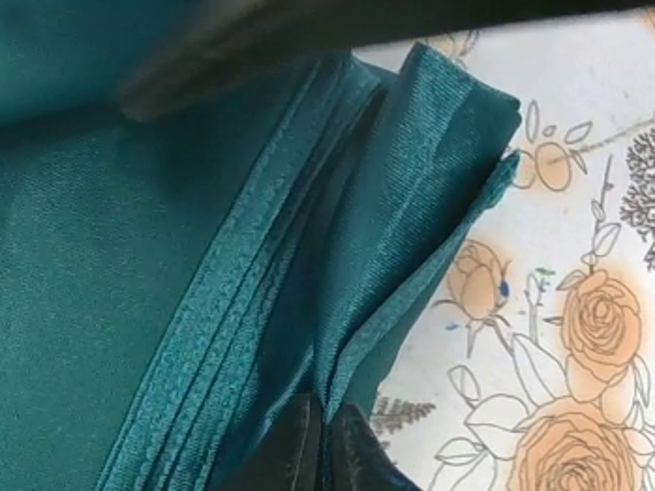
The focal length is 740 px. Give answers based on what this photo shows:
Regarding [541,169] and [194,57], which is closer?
[194,57]

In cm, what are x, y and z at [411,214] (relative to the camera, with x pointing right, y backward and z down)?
(1.6, -14.4, -0.6)

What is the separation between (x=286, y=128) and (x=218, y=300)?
0.039 meters

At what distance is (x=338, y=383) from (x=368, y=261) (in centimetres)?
2.4

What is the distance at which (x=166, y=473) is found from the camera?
0.136 m

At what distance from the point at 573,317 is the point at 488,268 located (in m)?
0.027

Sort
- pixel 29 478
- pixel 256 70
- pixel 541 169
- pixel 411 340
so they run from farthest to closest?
pixel 541 169 > pixel 411 340 > pixel 29 478 > pixel 256 70

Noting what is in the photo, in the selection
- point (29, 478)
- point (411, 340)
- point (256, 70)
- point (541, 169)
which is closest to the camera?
point (256, 70)

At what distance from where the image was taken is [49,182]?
137 mm

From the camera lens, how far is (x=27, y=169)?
0.136 meters

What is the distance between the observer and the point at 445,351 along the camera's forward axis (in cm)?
17.0

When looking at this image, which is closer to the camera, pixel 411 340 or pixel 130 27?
pixel 130 27

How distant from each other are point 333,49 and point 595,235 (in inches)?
5.04

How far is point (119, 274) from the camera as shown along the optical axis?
0.139 metres

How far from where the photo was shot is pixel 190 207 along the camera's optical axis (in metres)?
0.147

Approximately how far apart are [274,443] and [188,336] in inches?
1.45

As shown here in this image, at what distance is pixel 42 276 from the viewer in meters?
0.134

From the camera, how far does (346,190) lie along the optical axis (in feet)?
0.499

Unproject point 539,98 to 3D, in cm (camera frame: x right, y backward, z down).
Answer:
(5.4, -19.3, -3.7)

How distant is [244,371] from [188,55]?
68 mm

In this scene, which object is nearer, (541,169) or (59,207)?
(59,207)

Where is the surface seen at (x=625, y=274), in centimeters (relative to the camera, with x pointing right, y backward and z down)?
(7.9, -19.4, 0.8)

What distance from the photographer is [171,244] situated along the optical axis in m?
0.144
